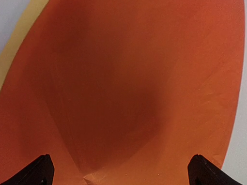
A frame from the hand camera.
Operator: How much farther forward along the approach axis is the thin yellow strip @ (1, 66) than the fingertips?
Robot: 62 millimetres
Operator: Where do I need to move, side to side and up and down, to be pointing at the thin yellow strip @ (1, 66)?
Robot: left 120 millimetres and up 44 millimetres
